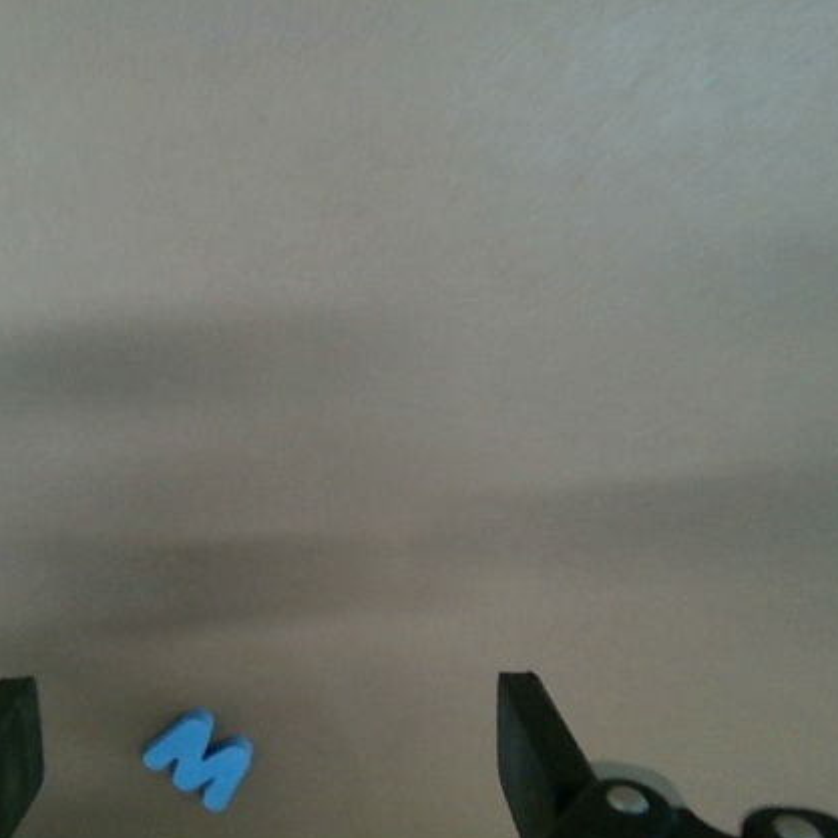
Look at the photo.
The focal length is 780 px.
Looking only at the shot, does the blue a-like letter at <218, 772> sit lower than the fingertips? yes
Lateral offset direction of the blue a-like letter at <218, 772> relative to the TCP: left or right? left
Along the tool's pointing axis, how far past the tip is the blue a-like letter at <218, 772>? around 12.9 centimetres
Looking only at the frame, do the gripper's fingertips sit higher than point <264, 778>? yes
